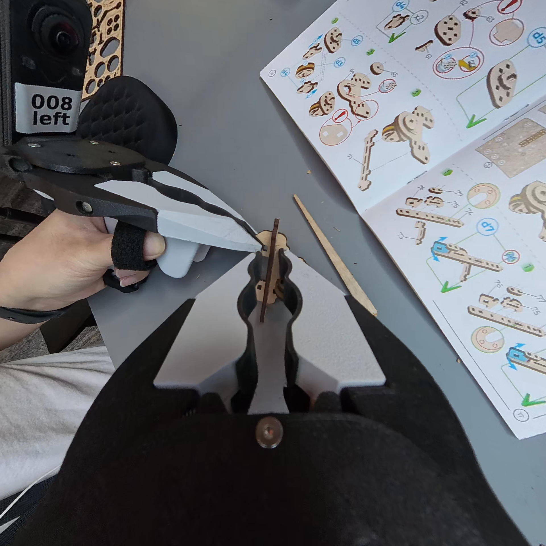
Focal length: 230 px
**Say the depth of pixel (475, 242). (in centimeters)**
13.2 centimeters

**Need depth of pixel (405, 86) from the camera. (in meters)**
0.146 meters

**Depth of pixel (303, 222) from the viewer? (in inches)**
6.9 inches

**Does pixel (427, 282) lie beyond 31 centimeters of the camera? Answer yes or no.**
no

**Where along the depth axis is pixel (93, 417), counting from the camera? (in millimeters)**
57 millimeters

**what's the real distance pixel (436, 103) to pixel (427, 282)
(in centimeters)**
10.9 centimeters

